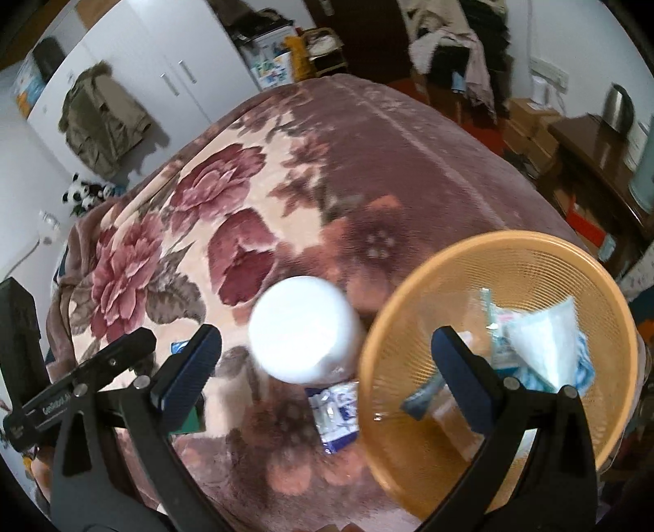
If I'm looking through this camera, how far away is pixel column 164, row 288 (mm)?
556
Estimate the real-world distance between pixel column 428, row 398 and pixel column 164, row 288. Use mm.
625
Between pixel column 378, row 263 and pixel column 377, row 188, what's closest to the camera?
pixel column 378, row 263
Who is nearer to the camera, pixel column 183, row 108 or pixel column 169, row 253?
pixel column 169, row 253
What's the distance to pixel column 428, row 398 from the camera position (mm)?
230
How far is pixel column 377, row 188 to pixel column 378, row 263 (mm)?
156
